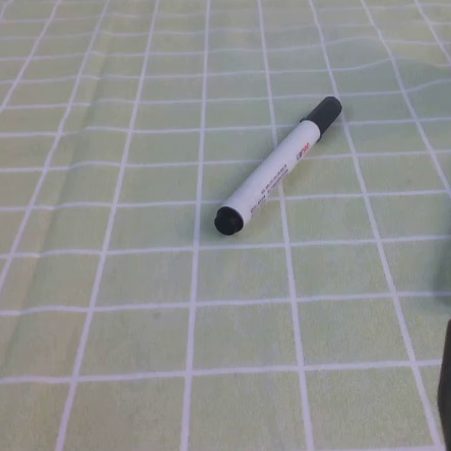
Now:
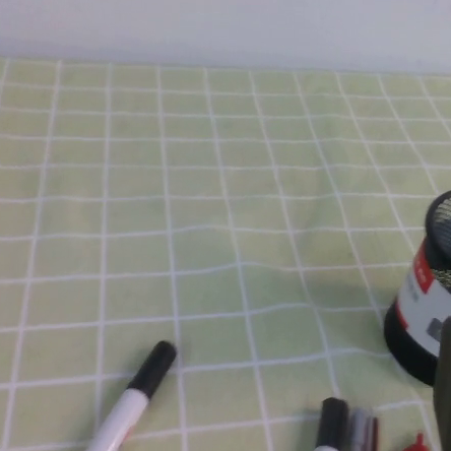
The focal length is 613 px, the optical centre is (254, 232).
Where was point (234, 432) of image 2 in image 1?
[401, 157]
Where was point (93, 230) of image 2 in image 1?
[255, 46]
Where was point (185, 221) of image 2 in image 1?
[337, 39]
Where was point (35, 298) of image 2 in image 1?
[211, 84]
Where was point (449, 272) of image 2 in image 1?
out of view
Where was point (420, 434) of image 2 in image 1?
out of view
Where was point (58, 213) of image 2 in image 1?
[223, 38]
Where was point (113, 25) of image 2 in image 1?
out of view
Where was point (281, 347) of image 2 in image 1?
[441, 110]
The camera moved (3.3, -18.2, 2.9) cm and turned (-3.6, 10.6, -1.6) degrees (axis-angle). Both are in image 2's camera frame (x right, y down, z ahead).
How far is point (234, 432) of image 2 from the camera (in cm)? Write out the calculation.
In image 1: (401, 157)
Lens distortion: small
Without the rotation = (401, 157) rotated by (3.6, -10.6, 1.6) degrees = (288, 123)
Parallax in y = 123 - 432 = -309 px
Pixels from centre = 123 - 232 = -109 px
Depth = (focal length * move down - pixels from centre * move ahead) / parallax = (613 * (-18.2) - (-109) * 2.9) / (-309) = (-11156.6 - (-316.1)) / (-309) = -10840.5 / (-309) = 35.1 cm
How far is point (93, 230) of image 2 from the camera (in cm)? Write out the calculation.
In image 1: (255, 46)
Lens distortion: small
Without the rotation = (255, 46) rotated by (3.6, -10.6, 1.6) degrees = (145, -2)
Parallax in y = -2 - 230 = -232 px
Pixels from centre = -2 - 232 = -234 px
Depth = (focal length * move down - pixels from centre * move ahead) / parallax = (613 * (-18.2) - (-234) * 2.9) / (-232) = (-11156.6 - (-678.6)) / (-232) = -10478 / (-232) = 45.2 cm
